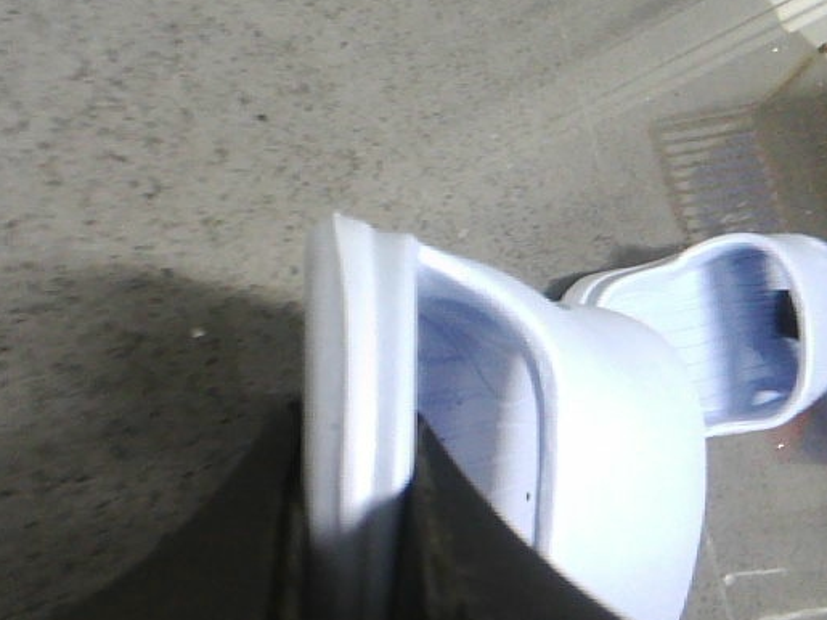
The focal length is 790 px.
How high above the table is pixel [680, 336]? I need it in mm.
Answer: 26 millimeters
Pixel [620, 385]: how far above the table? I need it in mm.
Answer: 102 millimeters
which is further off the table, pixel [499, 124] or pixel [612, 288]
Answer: Pixel [612, 288]
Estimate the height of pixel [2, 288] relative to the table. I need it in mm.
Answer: 0 millimeters
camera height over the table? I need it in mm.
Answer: 172 millimeters
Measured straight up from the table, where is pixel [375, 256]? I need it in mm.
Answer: 99 millimeters
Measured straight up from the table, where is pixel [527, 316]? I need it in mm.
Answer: 101 millimeters
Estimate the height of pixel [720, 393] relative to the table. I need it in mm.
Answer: 32 millimeters
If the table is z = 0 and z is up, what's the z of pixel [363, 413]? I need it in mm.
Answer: 102 millimeters
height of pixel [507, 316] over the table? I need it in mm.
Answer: 98 millimeters
